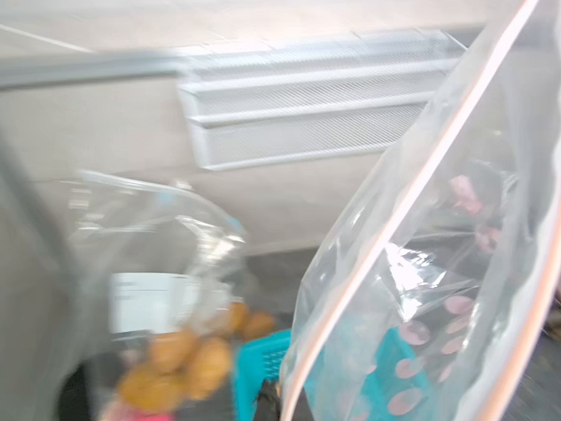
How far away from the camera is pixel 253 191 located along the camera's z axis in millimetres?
700

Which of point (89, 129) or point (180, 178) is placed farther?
point (180, 178)

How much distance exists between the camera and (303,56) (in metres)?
0.529

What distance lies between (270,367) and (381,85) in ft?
1.520

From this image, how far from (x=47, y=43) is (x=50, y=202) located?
0.285 metres

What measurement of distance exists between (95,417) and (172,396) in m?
0.121

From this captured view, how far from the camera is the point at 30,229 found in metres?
0.634

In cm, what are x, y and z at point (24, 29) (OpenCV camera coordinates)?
(-36.4, -23.9, 47.5)

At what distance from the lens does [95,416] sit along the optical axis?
45.7cm

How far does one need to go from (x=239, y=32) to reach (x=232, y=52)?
3.0 centimetres

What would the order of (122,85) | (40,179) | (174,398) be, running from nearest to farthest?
(174,398), (122,85), (40,179)

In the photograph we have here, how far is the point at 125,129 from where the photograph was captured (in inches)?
22.98

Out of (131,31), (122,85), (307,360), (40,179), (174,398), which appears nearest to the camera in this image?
(307,360)

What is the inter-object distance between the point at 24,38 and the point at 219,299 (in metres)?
0.452

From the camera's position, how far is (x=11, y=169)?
581 millimetres

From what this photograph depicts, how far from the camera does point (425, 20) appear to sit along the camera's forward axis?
562mm

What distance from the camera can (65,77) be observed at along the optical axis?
19.83 inches

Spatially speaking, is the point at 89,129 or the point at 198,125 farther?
the point at 89,129

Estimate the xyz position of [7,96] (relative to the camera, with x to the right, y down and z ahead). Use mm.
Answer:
(-432, -167, 526)

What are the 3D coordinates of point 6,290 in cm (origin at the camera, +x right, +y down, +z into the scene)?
(-47.7, 13.1, 56.8)

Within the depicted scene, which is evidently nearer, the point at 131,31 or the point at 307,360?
the point at 307,360

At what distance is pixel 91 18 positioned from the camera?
47.9cm

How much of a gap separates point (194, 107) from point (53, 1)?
22.6 centimetres
